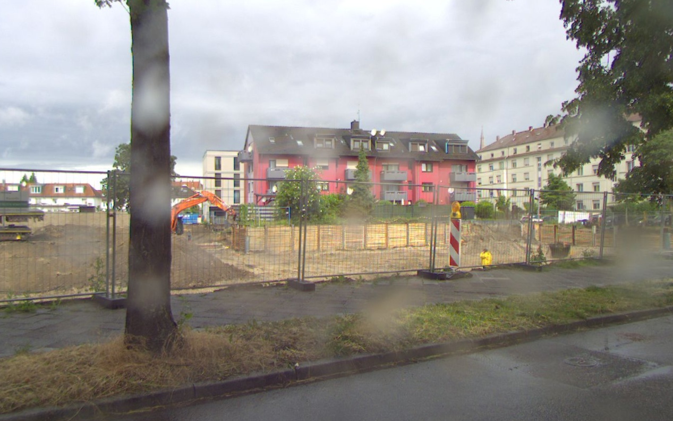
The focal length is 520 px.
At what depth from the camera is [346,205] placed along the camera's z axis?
5849 cm

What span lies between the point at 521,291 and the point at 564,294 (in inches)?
28.3

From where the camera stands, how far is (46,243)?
27.8m

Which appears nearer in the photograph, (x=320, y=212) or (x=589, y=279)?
(x=589, y=279)

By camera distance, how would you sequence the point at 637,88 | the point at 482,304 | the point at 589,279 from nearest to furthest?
the point at 482,304 → the point at 589,279 → the point at 637,88

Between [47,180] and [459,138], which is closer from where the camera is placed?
[47,180]

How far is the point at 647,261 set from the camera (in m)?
15.4

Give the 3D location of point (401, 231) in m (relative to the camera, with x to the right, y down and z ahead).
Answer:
(6.97, 2.23, 59.23)

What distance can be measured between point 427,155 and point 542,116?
6522 cm

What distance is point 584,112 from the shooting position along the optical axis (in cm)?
1249

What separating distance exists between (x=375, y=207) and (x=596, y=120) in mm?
49747

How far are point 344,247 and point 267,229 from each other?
780 centimetres

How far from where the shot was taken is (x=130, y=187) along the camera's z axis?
15.3 feet

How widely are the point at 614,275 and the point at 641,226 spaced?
5541cm

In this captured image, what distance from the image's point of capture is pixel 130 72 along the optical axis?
468cm

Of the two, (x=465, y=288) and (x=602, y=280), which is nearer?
(x=465, y=288)

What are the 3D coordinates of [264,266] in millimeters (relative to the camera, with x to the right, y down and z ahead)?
(-4952, 3624, 35185)

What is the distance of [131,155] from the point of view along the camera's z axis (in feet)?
15.3

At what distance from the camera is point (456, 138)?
81.1 metres

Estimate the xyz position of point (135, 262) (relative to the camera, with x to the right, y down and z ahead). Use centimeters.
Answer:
(-185, 46, 464)

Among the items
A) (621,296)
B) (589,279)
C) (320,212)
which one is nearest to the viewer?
(621,296)

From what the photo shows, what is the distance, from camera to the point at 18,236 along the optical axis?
29.3 meters

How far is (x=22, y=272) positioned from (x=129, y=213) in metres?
26.2
